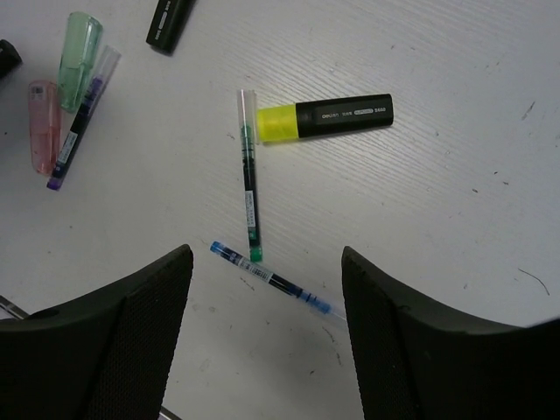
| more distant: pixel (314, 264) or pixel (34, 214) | pixel (34, 214) |
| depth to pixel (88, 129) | 0.314 m |
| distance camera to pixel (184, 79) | 0.296 m |
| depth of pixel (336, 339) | 0.283 m |
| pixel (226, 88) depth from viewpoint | 0.290 m |
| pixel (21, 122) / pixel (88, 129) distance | 0.074 m |
